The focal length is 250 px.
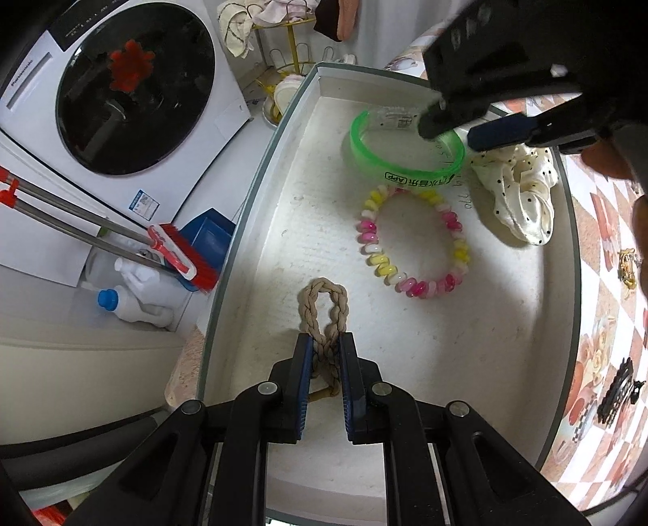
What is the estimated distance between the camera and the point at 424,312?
0.13 meters

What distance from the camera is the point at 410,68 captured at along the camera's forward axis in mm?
182

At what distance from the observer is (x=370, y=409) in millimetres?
70

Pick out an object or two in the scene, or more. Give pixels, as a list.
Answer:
- black clip (616,389)
- green bangle (405,158)
- checked cloth (608,283)
- gold clip (628,267)
- washer (122,89)
- pink-and-yellow coil bracelet (413,243)

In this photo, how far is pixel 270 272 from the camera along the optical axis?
0.14 m

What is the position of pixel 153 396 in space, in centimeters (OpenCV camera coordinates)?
(-53.7, 37.3, 56.9)

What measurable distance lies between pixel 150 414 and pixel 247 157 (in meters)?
0.98

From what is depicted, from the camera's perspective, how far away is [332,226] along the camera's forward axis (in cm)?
14.4

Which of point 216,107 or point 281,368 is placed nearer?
point 281,368

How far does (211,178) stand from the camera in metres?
0.81

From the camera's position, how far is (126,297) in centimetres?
53.1

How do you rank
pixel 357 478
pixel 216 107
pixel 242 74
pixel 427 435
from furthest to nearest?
pixel 242 74
pixel 216 107
pixel 357 478
pixel 427 435

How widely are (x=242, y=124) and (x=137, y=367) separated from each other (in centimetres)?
91.5

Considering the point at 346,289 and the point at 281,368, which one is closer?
the point at 281,368

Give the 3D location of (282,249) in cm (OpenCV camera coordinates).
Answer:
(-2.6, -1.6, 14.4)

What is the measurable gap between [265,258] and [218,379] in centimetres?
7.5

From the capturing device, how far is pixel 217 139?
745 millimetres

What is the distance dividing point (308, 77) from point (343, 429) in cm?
22.7
